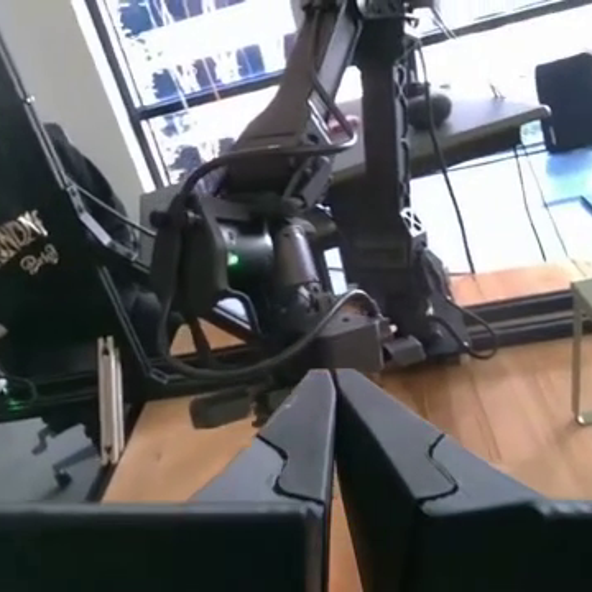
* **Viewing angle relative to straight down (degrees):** 62
